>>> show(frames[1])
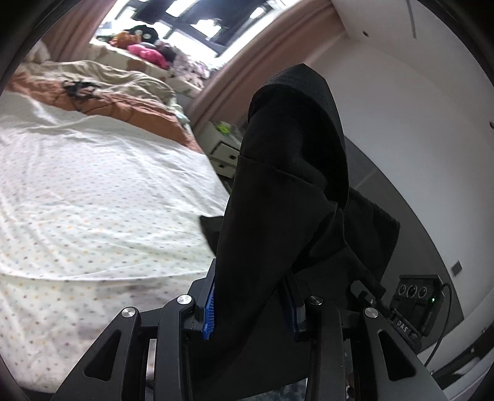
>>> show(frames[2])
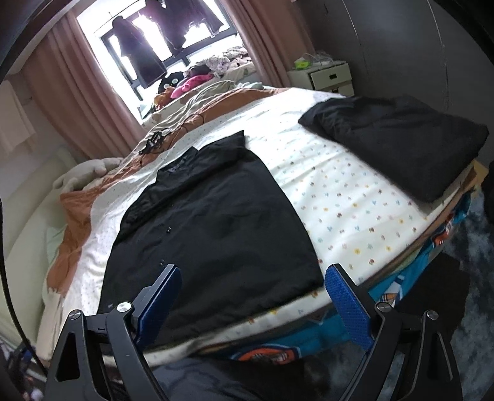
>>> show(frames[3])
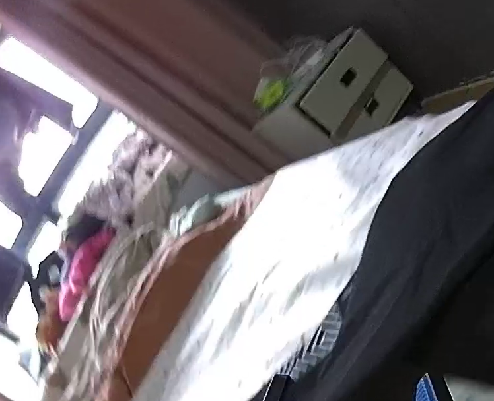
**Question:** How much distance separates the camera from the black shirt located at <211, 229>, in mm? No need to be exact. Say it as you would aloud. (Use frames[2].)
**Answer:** Three hundred thirty-nine millimetres.

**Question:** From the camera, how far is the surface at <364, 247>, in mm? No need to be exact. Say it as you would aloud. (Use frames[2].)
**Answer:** Two hundred thirteen millimetres.

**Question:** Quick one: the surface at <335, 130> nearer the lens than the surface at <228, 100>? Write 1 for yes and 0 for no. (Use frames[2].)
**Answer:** 1

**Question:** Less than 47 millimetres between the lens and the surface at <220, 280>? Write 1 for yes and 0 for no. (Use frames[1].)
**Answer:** 0

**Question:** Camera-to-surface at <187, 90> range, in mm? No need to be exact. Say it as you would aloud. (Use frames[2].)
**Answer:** One thousand five hundred fifty-six millimetres.

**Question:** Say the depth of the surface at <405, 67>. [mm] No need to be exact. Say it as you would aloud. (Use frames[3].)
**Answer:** One thousand three hundred twenty-three millimetres.

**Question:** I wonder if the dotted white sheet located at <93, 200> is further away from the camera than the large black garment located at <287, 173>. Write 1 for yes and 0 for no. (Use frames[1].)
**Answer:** 1

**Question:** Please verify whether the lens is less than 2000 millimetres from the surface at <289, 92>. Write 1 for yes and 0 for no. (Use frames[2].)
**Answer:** 1

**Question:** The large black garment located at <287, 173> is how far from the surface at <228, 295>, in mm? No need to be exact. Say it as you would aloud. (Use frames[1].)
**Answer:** Sixty-four millimetres.

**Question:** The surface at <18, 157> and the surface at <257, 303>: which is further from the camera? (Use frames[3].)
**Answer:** The surface at <18, 157>.

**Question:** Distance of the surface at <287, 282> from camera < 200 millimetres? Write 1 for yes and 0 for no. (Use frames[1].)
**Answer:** 1

